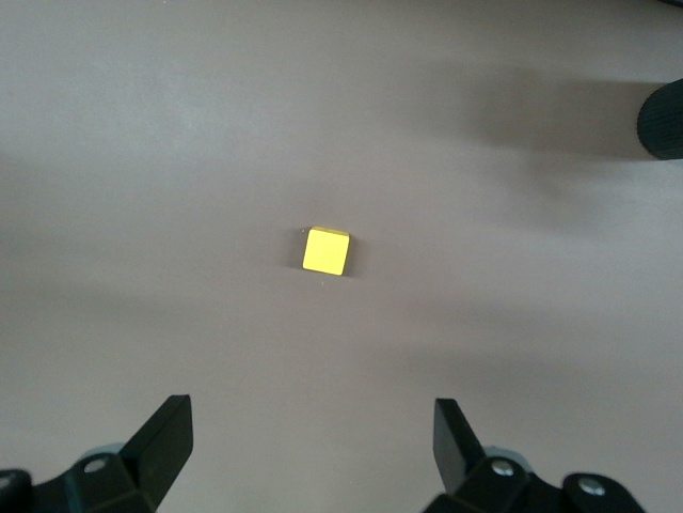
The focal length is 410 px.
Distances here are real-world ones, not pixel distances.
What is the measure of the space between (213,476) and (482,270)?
0.50 m

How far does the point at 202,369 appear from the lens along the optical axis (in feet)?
1.93

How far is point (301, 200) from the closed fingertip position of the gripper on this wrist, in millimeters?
410

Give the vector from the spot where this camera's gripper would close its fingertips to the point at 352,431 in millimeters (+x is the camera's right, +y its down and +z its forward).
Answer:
(23, 193, 437)

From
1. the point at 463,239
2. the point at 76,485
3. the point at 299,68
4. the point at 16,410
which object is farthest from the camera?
the point at 16,410

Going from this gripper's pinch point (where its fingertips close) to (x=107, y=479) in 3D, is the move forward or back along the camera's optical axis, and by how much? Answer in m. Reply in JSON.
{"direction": "back", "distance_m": 0.062}

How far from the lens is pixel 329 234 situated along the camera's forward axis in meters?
0.51

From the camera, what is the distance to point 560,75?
0.52 metres

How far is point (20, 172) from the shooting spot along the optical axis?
0.54 meters

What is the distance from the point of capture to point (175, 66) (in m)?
0.52

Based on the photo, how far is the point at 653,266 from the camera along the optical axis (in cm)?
56.0

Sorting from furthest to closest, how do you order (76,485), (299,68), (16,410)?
(16,410)
(299,68)
(76,485)

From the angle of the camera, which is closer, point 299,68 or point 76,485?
point 76,485

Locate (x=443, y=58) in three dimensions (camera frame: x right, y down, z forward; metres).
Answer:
(0.125, -0.252, 0.518)

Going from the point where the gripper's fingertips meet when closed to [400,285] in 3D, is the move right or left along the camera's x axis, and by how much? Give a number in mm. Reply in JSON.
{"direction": "right", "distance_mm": 88}

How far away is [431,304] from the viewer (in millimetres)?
570

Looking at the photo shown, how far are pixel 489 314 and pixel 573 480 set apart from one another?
0.50 m

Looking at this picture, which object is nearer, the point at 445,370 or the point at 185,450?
the point at 185,450

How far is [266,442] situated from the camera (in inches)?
23.82

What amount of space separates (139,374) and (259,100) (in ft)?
1.37

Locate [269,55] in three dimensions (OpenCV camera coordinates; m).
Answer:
(-0.094, -0.256, 0.519)

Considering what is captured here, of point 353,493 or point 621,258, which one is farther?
point 353,493

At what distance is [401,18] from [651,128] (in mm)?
338

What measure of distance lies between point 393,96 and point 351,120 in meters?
0.06

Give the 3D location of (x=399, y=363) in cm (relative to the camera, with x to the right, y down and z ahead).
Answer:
(7.8, 14.9, 58.4)

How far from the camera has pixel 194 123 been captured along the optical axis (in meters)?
0.53

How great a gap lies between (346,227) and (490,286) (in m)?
0.21
